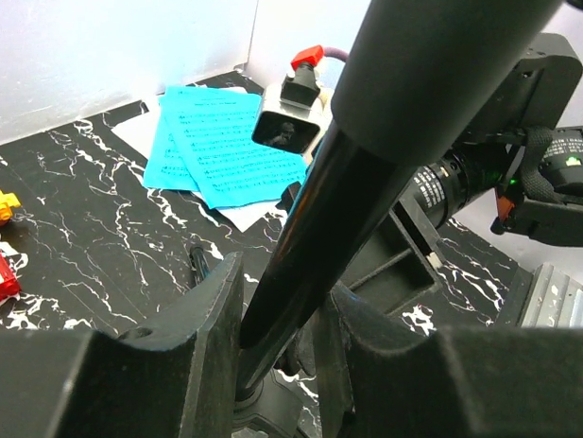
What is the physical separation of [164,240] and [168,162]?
0.156 meters

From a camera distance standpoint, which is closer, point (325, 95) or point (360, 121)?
point (360, 121)

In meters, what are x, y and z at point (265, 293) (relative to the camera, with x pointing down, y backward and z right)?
(0.022, -0.110, -0.008)

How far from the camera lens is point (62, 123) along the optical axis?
23.40 inches

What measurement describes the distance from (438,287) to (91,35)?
2.013ft

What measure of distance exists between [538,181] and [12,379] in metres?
0.277

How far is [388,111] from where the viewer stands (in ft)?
0.208

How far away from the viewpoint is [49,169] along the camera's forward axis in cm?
52.4

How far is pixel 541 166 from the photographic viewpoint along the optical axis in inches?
9.64

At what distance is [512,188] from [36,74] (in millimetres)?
616

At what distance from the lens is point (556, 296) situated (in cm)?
62.3

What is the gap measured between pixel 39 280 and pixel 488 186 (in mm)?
468

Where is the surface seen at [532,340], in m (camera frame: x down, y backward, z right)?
(0.011, -0.034, 0.022)

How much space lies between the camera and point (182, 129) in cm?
65.0

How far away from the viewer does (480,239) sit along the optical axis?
0.670 meters

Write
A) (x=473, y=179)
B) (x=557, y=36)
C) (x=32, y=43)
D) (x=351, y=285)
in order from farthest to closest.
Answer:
(x=32, y=43) → (x=473, y=179) → (x=557, y=36) → (x=351, y=285)

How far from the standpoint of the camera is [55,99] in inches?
22.20

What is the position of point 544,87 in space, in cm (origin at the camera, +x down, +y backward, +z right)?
(-7.4, -21.0, 14.2)

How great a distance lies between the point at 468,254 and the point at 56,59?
2.366 ft

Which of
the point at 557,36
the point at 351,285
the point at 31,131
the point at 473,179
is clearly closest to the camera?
the point at 351,285

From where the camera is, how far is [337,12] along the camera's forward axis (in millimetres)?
680

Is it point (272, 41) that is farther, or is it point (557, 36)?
point (272, 41)

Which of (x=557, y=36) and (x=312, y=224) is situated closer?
(x=312, y=224)
